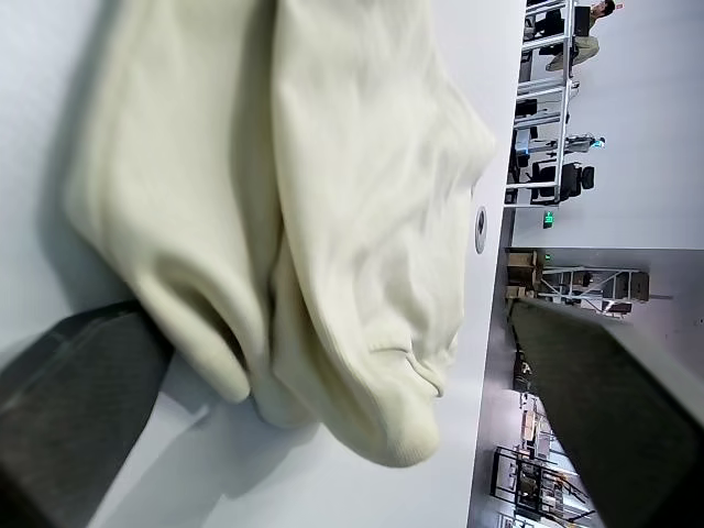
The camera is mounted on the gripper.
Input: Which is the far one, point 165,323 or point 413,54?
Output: Point 413,54
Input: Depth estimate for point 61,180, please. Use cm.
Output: 7.0 centimeters
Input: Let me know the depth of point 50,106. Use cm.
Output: 6.7 centimeters
